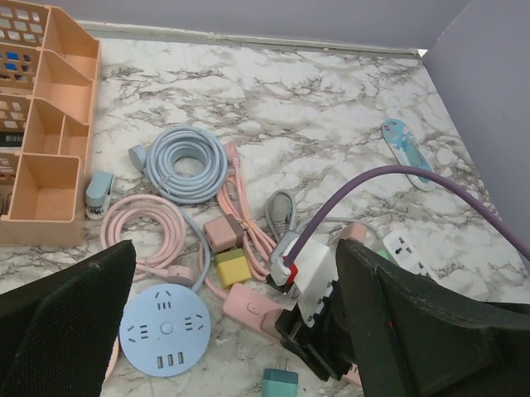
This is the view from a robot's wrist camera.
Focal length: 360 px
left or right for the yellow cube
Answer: In the photo, the yellow cube is found to the left of the gripper.
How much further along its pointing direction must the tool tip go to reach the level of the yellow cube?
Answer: The approach depth from the fingertips to the yellow cube is about 16.8 cm.
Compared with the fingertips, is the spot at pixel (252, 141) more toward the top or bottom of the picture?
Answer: The spot at pixel (252, 141) is closer to the top edge than the fingertips.
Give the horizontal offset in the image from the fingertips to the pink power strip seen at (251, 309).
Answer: Lining my fingers up with the pink power strip seen at (251, 309) takes a sideways move of 0.5 cm to the right.
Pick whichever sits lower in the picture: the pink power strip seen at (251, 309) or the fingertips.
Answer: In the picture, the pink power strip seen at (251, 309) appears lower than the fingertips.
